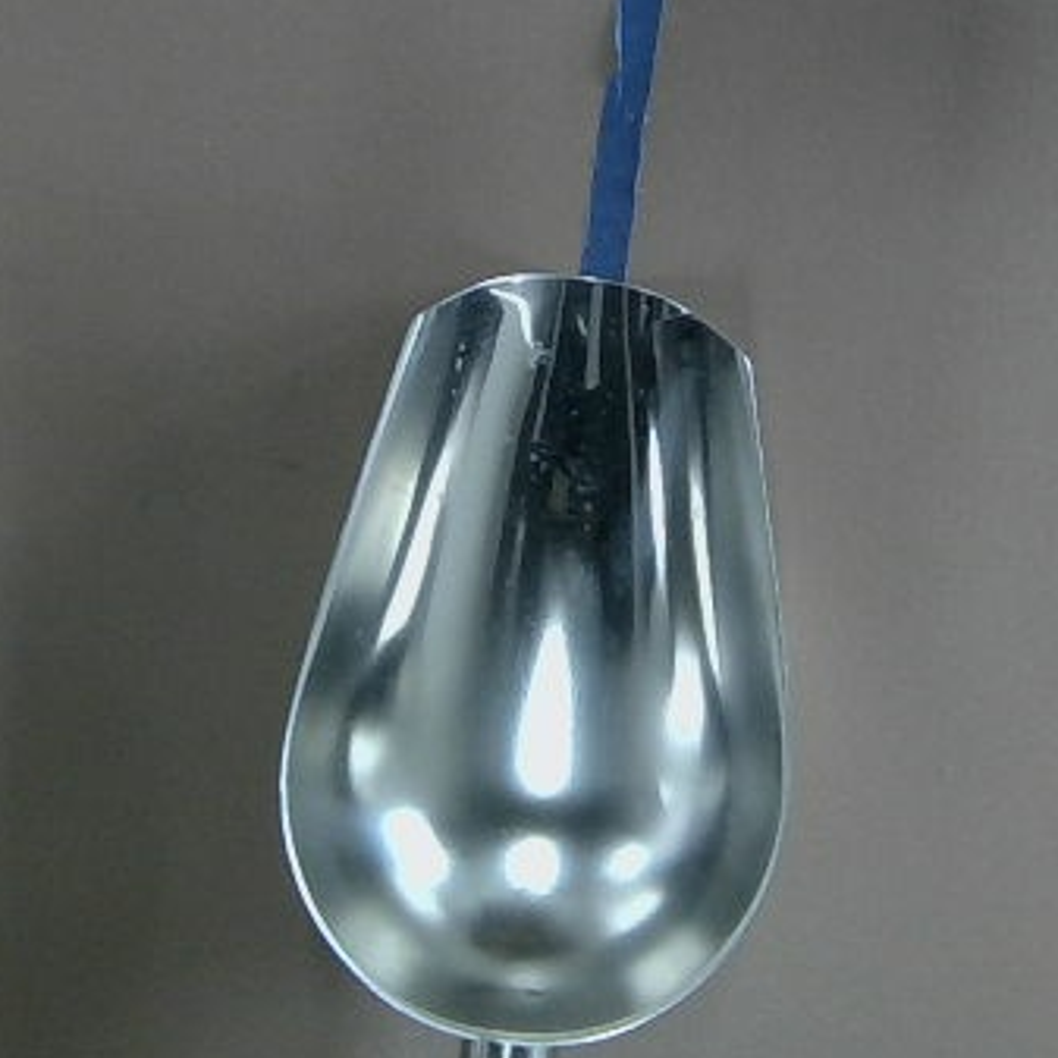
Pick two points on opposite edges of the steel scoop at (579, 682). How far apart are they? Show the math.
Physical size: about 9.8 cm
Edges: (299, 682), (780, 682)
Size in the image = 780 - 299 = 481 px
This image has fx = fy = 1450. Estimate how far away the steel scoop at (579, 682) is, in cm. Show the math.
Depth = focal length * physical size / size in the image = 1450 * 9.8 / 481 = 29.5 cm
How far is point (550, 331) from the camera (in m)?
0.29
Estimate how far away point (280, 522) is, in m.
0.32
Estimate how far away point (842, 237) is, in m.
0.32
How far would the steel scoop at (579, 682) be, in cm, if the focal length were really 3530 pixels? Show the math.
Depth = focal length * physical size / size in the image = 3530 * 9.8 / 481 = 71.9 cm
